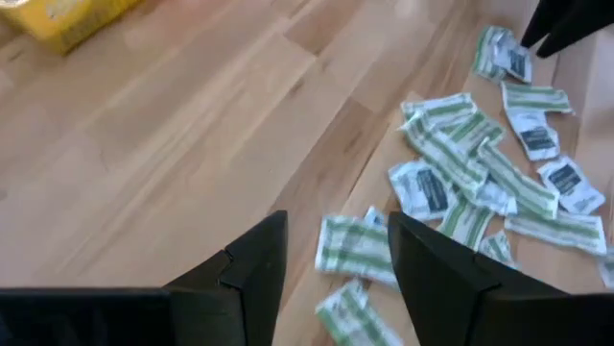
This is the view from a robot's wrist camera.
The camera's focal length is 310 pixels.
The distance between the lens and the packet at 563,178 is 29.2 cm.
The narrow white-and-green strip at 535,197 is located 25.3 cm from the end effector's fingertips.
Relative to the jaws, the side-to-side position of the packet at 563,178 is 23.1 cm right.
